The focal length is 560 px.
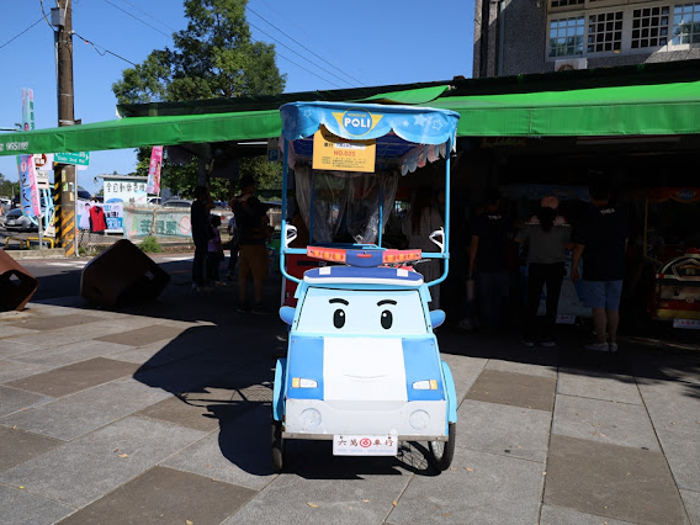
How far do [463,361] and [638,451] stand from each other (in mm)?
2651

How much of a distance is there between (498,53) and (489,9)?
1.30 meters

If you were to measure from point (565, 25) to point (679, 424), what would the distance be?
1228 cm

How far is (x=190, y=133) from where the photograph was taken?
7940mm

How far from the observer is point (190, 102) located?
41.7 feet

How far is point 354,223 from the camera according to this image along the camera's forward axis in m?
7.03

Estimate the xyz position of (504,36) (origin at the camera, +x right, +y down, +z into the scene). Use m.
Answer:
(4.06, -5.94, 14.75)

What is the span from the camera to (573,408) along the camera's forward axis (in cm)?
519

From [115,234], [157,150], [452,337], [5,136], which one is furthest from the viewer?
[115,234]

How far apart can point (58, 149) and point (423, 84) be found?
20.5 ft

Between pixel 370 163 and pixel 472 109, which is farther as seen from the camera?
pixel 472 109

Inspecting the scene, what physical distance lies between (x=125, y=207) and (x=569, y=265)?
2035cm

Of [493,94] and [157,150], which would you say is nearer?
[493,94]

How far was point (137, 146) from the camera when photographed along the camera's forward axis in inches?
325

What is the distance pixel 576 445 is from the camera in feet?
14.3

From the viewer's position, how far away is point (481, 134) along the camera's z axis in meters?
6.64

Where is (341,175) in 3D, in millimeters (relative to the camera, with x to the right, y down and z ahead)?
(-97, -1054, 6813)

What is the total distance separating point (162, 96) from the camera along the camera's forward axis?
1353 inches

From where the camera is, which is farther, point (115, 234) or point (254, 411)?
point (115, 234)

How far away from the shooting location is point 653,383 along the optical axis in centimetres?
600

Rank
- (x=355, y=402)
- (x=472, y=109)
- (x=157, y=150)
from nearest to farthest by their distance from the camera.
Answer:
1. (x=355, y=402)
2. (x=472, y=109)
3. (x=157, y=150)

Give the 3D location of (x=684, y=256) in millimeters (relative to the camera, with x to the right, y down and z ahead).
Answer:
(4651, -77, 7804)

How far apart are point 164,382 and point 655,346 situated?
6.43 m
